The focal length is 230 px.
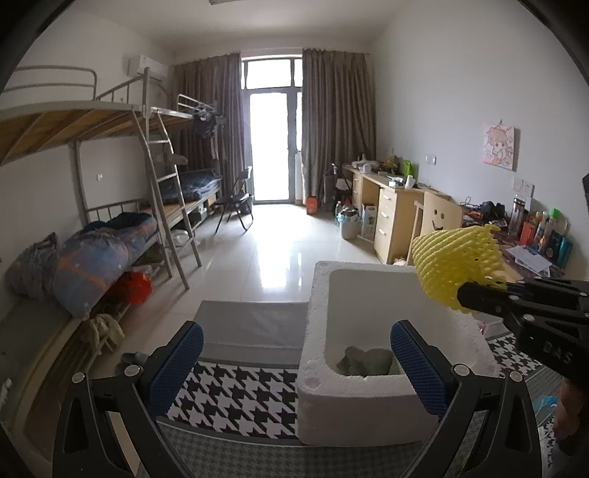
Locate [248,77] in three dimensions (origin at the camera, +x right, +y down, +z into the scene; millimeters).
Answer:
(-786, -2946, 2813)

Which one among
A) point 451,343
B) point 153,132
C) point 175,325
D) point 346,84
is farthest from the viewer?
point 346,84

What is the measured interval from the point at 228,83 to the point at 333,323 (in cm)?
385.4

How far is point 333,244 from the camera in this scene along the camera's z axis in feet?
8.055

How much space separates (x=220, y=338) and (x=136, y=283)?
1442 mm

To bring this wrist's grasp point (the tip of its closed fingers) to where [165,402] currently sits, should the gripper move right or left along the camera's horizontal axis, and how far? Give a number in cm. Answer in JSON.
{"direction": "left", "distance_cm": 4.8}

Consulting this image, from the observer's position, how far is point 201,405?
9.75 inches

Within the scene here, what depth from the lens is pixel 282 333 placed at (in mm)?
383

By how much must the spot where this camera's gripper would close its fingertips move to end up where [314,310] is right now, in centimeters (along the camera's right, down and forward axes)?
(1.7, 1.4, 7.2)

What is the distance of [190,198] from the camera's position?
259.1 centimetres

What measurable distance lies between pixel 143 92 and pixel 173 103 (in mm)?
2303

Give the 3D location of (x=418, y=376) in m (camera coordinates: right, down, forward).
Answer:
(0.050, 0.049, 0.074)

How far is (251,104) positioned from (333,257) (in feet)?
9.283

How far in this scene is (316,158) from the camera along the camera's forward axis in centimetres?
331.2

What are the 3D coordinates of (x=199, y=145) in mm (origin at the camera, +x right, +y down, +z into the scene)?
(-1568, -1804, 3121)

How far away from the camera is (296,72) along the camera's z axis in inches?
110.01

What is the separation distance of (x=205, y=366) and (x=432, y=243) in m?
0.349

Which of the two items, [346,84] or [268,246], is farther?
[346,84]

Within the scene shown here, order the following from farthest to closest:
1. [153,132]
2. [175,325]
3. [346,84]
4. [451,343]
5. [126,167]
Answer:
[346,84] → [153,132] → [126,167] → [175,325] → [451,343]

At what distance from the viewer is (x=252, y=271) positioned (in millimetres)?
1978

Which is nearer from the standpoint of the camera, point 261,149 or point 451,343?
point 451,343

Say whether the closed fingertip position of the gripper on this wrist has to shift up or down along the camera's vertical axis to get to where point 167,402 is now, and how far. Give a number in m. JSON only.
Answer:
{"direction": "down", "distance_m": 0.020}

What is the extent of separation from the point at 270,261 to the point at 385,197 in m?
1.210

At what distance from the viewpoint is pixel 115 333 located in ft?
3.492

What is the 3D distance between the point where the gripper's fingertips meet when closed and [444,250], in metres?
0.111

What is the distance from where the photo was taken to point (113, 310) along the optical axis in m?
1.174

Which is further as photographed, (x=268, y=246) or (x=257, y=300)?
(x=268, y=246)
